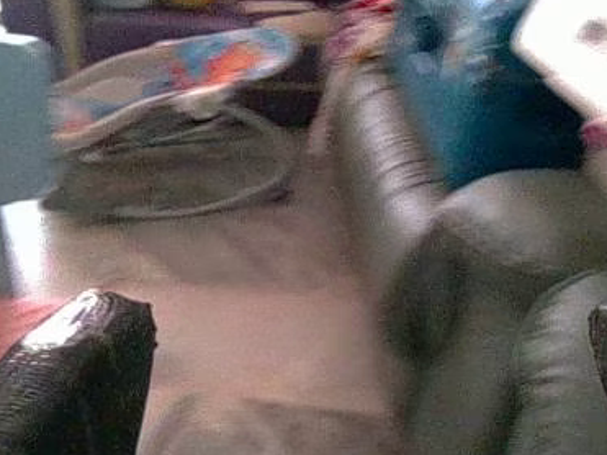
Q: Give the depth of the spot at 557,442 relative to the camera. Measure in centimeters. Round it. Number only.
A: 40
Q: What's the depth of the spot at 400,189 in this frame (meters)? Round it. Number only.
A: 0.92
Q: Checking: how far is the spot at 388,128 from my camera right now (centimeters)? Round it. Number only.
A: 109
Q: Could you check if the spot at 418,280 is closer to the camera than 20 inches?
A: nope
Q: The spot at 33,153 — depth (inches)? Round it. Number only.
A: 30
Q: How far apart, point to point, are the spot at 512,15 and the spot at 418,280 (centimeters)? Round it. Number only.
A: 31
